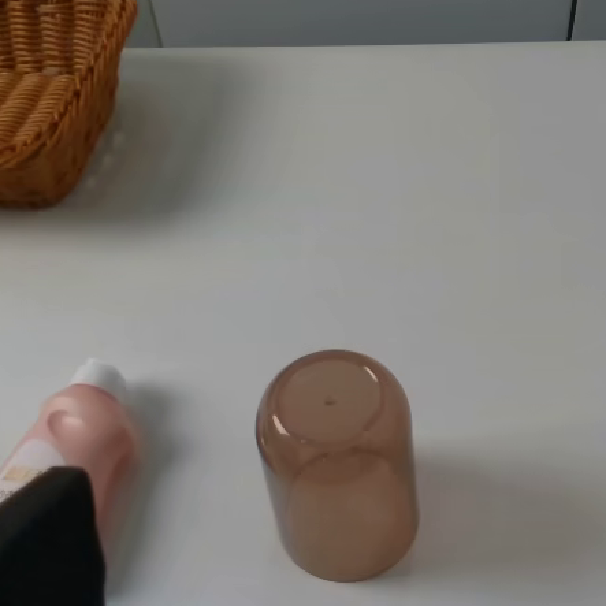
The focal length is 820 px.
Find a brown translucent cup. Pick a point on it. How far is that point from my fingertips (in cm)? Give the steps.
Where the fingertips would meet: at (417, 494), depth: about 12.0 cm
Brown translucent cup: at (337, 463), depth: about 30.9 cm
Forward = object depth - fingertip depth = 30.9 - 12.0 = 18.9 cm
Right of the fingertips: about -2.3 cm
Down from the fingertips: about 3.7 cm
Total distance = sqrt(forward^2 + right^2 + down^2) = sqrt(18.9^2 + (-2.3)^2 + 3.7^2) = 19.4 cm
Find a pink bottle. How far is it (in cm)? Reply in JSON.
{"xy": [62, 449], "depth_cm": 37.6}
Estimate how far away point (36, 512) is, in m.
0.102
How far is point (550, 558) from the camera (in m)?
0.372
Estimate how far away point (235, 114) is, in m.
0.605
